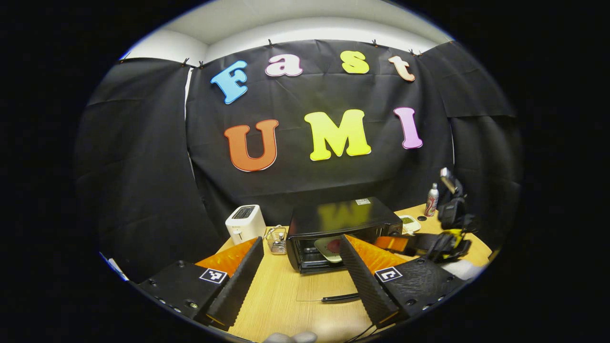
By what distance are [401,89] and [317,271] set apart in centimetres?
111.7

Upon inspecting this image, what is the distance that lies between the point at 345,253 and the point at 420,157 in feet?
2.986

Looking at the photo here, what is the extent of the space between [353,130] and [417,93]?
56.0cm

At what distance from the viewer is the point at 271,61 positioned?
64.1 centimetres

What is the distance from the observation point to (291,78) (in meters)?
0.666

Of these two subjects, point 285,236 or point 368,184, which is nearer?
point 285,236

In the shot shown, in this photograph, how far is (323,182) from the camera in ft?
2.481

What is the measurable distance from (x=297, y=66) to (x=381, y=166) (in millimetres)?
786

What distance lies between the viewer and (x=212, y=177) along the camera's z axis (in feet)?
2.389

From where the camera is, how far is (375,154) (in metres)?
0.730

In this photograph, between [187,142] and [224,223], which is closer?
[187,142]

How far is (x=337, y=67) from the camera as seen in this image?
648 millimetres

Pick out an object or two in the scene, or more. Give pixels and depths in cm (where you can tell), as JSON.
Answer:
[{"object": "wooden table", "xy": [281, 290]}, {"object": "small wire basket", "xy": [277, 239]}, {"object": "white toaster", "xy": [244, 223], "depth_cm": 50.5}, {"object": "black electric oven", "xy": [343, 219], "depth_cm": 39.8}]

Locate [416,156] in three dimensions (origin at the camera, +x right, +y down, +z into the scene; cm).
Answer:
(67.0, -12.3, 71.1)

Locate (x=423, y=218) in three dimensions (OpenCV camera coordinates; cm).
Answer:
(55.9, 22.9, 51.3)

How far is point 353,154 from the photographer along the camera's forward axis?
741 millimetres

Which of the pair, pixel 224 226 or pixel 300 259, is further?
pixel 224 226

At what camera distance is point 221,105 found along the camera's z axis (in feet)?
2.254
